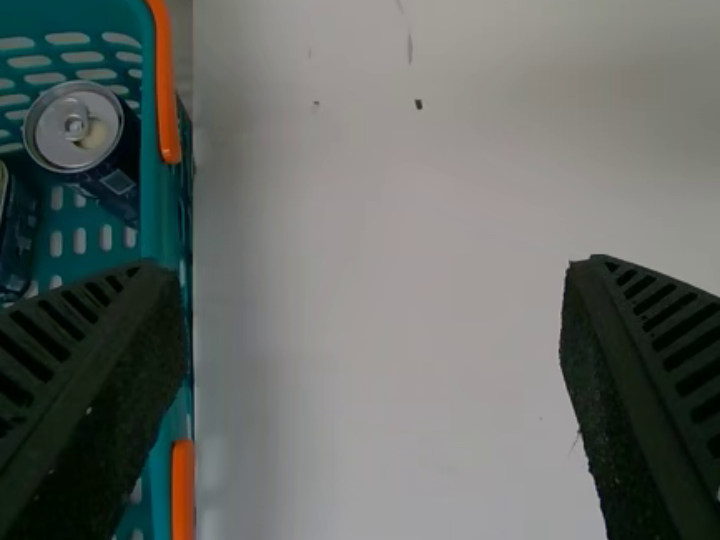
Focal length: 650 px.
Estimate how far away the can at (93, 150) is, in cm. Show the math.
Actual span ≈ 5.5 cm
Edge pixels: (70, 187), (124, 103)
Span in pixels = √((124 - 70)² + (187 - 103)²) = 100 px
Distance from the camera = focal length × actual span / span in pixels = 650 × 5.5 / 100 = 35.8 cm
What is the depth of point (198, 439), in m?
0.320
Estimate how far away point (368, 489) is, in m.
0.315
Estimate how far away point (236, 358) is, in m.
0.331
